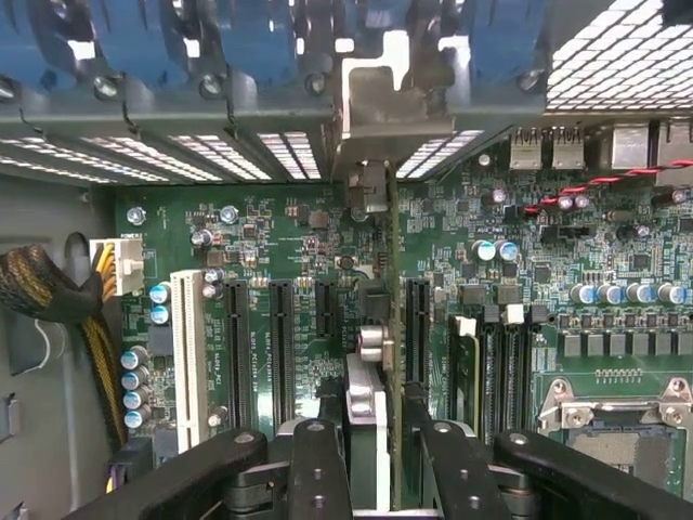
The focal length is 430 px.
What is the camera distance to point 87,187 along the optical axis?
0.589ft

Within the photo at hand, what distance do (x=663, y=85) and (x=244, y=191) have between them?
0.518ft

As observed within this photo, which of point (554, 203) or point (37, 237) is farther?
point (554, 203)

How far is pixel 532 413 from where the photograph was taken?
20.1 cm

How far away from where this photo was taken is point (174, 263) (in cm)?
19.4

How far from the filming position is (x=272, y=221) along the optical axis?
193mm

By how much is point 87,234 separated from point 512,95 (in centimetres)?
17.7

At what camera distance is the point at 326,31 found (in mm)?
80

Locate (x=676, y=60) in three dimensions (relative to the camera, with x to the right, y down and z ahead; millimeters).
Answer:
(87, -54, 110)

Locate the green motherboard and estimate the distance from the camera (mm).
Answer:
(282, 238), 194 mm

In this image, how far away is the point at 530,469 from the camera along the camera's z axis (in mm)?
95

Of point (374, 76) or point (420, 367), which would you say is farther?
point (420, 367)

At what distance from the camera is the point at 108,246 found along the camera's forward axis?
169 mm

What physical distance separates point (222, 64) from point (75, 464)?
0.174m

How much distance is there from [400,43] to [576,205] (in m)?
0.135

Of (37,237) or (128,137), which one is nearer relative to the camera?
(128,137)

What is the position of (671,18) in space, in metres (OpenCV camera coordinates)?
(0.051, -0.039, 0.066)

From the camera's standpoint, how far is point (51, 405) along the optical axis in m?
0.160

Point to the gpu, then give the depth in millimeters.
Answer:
[368, 391], 135 millimeters
